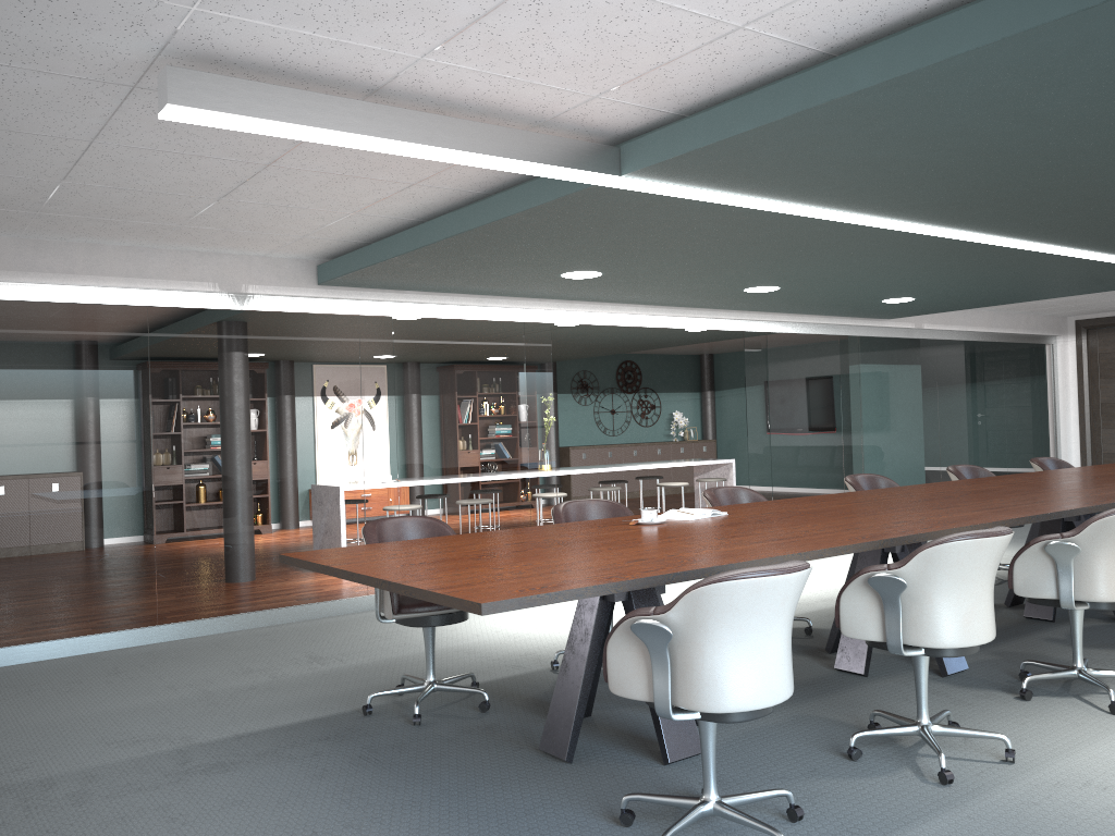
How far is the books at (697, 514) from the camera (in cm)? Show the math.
Endpoints: (658, 516), (727, 513)
Actual size ≈ 30.3 cm
Size in pixels = √((727 - 658)² + (516 - 513)²) = 69 px
Focal length ≈ 970 px
Distance = focal length × actual size / size in pixels = 970 × 30.3 / 69 = 426.0 cm
